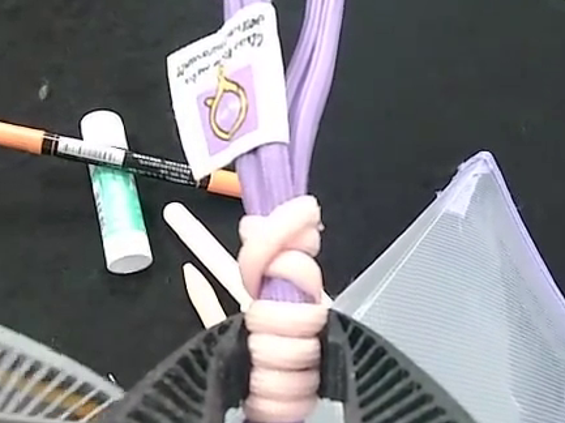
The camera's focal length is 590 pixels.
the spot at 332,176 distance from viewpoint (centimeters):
33
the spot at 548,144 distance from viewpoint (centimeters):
36
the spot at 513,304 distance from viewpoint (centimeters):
30
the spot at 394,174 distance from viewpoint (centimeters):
33
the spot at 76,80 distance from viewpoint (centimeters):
34
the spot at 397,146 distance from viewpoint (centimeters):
34
